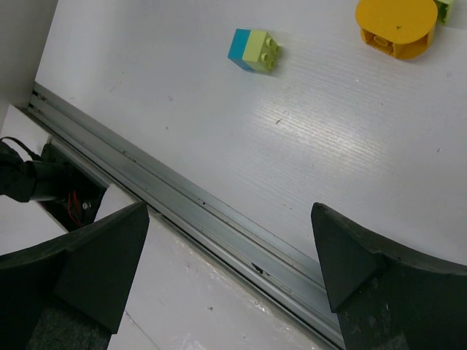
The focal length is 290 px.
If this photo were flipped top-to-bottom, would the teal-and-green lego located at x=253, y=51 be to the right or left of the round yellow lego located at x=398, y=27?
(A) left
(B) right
A

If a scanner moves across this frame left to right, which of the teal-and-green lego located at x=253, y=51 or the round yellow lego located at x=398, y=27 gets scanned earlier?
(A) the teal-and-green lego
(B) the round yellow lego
A

